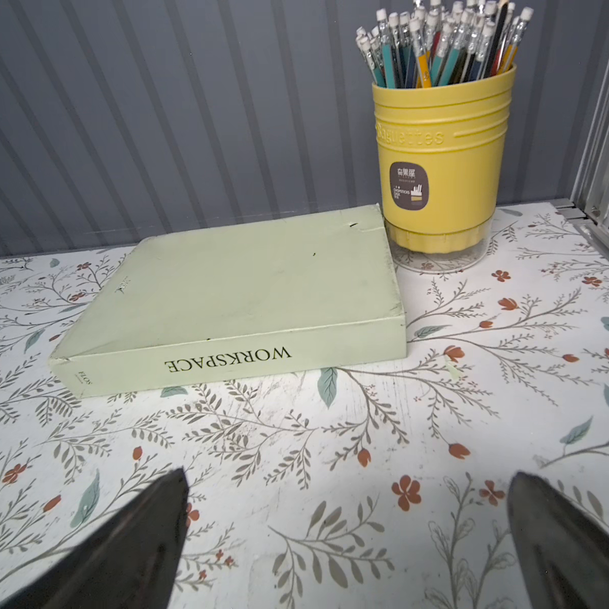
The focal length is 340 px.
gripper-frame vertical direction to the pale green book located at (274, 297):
down
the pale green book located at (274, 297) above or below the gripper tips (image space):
above
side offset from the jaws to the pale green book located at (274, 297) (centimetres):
6.7 to the left
